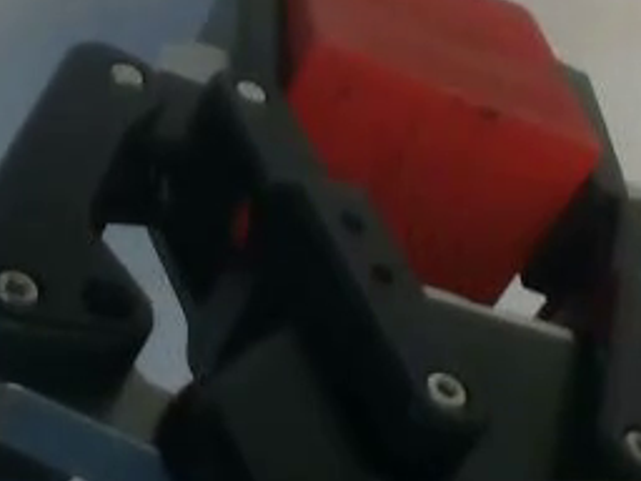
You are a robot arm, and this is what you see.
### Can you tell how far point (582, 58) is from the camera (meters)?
0.340 meters.

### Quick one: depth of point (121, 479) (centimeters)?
15.1 centimeters.

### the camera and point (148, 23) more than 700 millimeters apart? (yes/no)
No.

